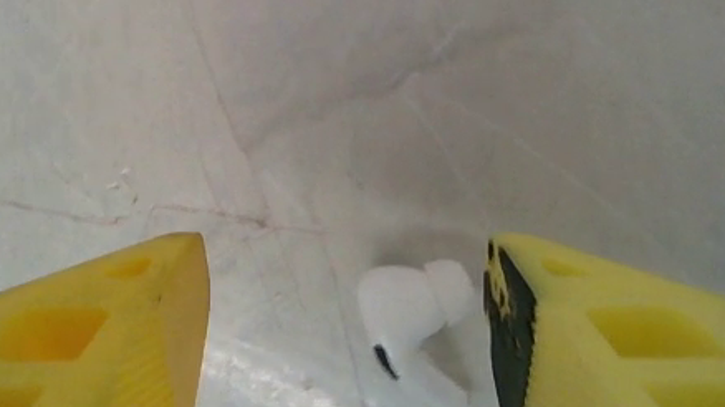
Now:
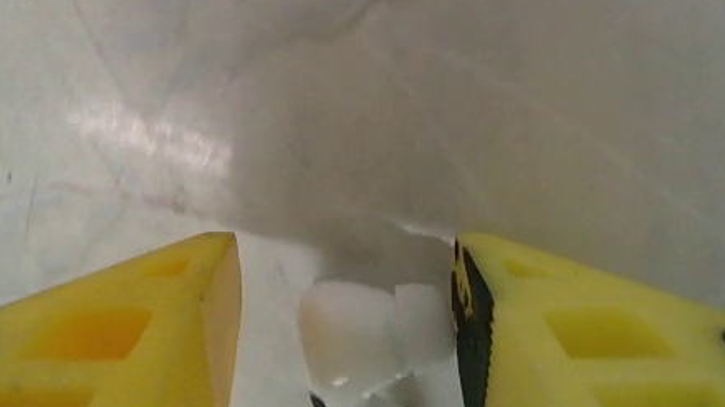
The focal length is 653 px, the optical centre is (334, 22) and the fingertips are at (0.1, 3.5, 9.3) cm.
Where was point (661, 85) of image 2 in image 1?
[595, 126]
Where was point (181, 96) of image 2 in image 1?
[274, 136]
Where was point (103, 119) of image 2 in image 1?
[216, 154]
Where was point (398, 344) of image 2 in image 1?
[431, 308]
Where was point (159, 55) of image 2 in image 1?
[263, 106]
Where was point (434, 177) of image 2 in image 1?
[449, 193]
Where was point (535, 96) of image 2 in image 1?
[515, 134]
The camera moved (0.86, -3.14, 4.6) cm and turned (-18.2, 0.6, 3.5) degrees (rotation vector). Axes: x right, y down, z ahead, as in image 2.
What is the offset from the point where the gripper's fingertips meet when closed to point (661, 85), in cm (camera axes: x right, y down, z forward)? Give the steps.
In image 1: (595, 126)
Lens distortion: small
Corrected for the turn = (595, 126) rotated by (18.2, -0.6, -3.5) degrees = (588, -99)
Disparity in y = -99 - 85 = -184 px
Pixels from centre = -99 - 22 = -121 px
Depth = (focal length * move down - pixels from centre * move ahead) / disparity = (653 * (-3.14) - (-121) * 4.6) / (-184) = (-2050.42 - (-556.6)) / (-184) = -1493.82 / (-184) = 8.1 cm
Right of the camera = (x - centre x) * depth / focal length = (661 - 334) * 8.1 / 653 = 4.1 cm
Down from the camera = (y - centre y) * depth / focal length = (85 - 22) * 8.1 / 653 = 0.8 cm
Offset = (right, down, depth) - fingertips = (4.1, 0.8, 8.1) - (0.1, 3.5, 9.3) = (4.0, -2.7, -1.2) cm
Between the fingers? no
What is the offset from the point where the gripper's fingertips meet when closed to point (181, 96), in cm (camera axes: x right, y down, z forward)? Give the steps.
In image 1: (274, 136)
Lens distortion: small
Corrected for the turn = (274, 136) rotated by (18.2, -0.6, -3.5) degrees = (268, -69)
Disparity in y = -69 - 96 = -165 px
Pixels from centre = -69 - 22 = -91 px
Depth = (focal length * move down - pixels from centre * move ahead) / disparity = (653 * (-3.14) - (-91) * 4.6) / (-165) = (-2050.42 - (-418.6)) / (-165) = -1631.82 / (-165) = 9.9 cm
Right of the camera = (x - centre x) * depth / focal length = (181 - 334) * 9.9 / 653 = -2.3 cm
Down from the camera = (y - centre y) * depth / focal length = (96 - 22) * 9.9 / 653 = 1.1 cm
Offset = (right, down, depth) - fingertips = (-2.3, 1.1, 9.9) - (0.1, 3.5, 9.3) = (-2.4, -2.4, 0.6) cm
Between the fingers? no
